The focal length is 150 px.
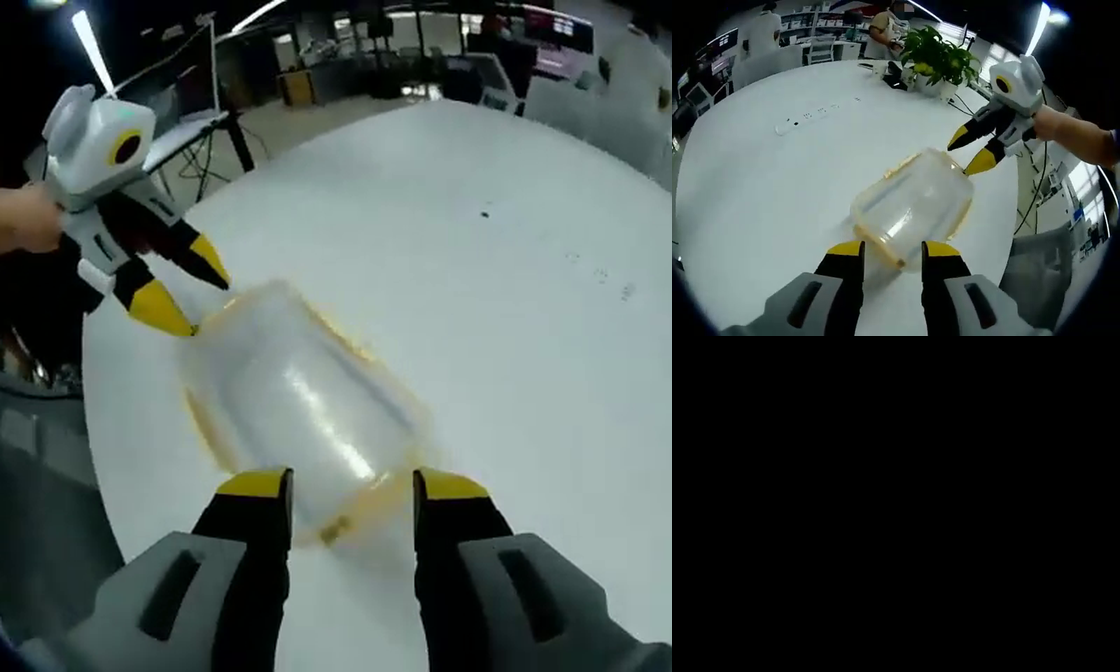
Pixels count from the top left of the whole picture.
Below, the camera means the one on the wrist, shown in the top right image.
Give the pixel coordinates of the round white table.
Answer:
(763, 182)

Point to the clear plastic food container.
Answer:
(913, 206)

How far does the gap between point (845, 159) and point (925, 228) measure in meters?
0.19

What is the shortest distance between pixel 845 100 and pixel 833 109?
0.207 ft

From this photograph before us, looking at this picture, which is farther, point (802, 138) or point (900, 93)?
point (900, 93)

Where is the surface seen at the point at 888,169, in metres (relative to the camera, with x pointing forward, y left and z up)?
(0.281, 0.009, 0.009)

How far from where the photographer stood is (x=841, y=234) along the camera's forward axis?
187mm

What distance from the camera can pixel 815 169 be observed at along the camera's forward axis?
0.771ft

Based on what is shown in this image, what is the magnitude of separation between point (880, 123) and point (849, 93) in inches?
7.49

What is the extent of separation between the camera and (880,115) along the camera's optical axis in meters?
0.39

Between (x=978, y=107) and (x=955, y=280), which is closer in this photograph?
(x=955, y=280)

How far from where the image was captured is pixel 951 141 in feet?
0.74

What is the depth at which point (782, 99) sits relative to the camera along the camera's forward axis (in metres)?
0.33

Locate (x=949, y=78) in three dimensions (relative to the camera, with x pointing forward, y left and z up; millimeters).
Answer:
(513, -244, 412)

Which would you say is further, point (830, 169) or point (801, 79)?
point (801, 79)

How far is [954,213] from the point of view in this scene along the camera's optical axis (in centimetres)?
26.2

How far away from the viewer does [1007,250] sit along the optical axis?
0.24 meters

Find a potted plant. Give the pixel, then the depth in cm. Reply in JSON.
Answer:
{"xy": [938, 63], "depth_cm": 44.7}

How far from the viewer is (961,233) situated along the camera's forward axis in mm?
240

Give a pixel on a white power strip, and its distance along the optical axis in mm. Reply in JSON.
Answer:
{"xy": [805, 119], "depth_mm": 302}

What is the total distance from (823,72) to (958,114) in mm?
670
